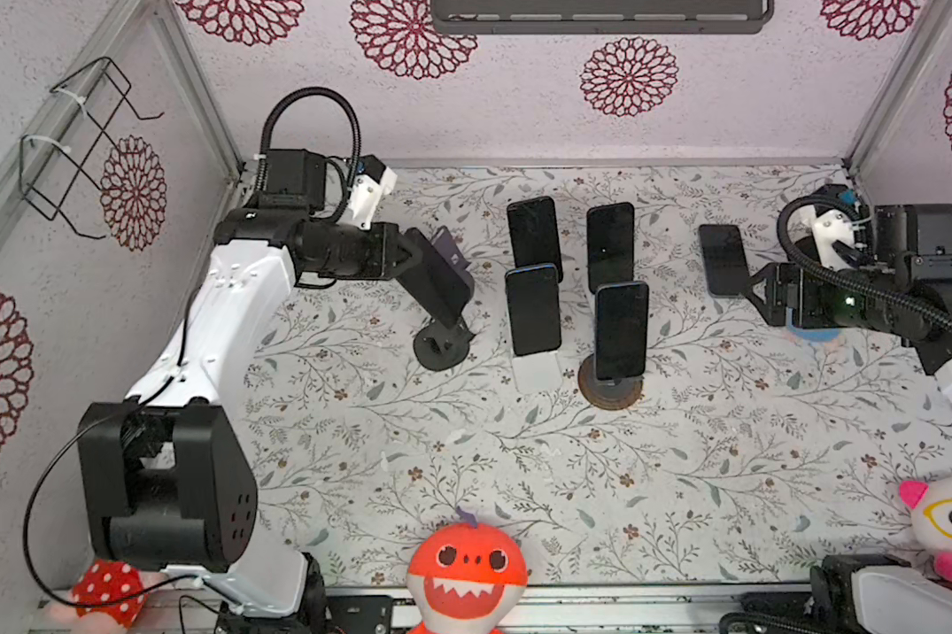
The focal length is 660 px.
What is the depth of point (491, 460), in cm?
88.5
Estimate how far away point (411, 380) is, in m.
0.96
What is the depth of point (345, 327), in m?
1.02
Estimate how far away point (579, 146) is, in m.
1.26
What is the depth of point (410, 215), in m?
1.17
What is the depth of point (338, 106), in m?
0.74
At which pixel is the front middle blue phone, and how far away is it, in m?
(533, 292), 0.880 m
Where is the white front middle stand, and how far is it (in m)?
(538, 374), 0.958 m
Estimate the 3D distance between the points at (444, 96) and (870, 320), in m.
0.79
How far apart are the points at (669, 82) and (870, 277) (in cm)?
62.4
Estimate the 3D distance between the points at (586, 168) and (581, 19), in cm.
35.5
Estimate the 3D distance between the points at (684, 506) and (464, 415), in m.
0.32
